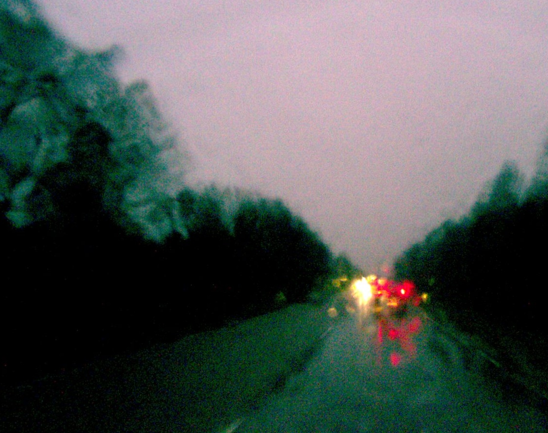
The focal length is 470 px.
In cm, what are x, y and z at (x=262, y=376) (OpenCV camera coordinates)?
(-18, 261, 770)

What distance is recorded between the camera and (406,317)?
21.1 m

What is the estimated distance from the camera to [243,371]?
818cm

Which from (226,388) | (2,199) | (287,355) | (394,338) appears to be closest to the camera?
(226,388)

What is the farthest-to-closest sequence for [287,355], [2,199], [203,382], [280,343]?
[2,199]
[280,343]
[287,355]
[203,382]

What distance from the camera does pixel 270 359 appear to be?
370 inches

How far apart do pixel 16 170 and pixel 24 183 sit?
0.54 meters

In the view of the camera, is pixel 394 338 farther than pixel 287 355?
Yes

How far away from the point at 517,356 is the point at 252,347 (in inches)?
239

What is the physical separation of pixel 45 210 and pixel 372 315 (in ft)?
43.7

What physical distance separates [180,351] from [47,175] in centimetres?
938

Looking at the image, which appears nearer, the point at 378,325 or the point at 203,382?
the point at 203,382

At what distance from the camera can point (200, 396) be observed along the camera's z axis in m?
6.61

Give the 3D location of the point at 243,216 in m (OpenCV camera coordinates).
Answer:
(-2.50, 0.29, 45.01)

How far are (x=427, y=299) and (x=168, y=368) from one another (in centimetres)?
2389

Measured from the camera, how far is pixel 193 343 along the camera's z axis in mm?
12658

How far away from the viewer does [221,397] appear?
6381 mm

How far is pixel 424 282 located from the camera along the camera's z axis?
29.6 meters

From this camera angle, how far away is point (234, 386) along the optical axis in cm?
700

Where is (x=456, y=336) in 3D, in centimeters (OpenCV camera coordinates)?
(502, 325, 1202)

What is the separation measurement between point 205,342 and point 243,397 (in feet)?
20.8

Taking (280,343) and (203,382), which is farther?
(280,343)

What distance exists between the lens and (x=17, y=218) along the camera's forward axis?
16.7 meters
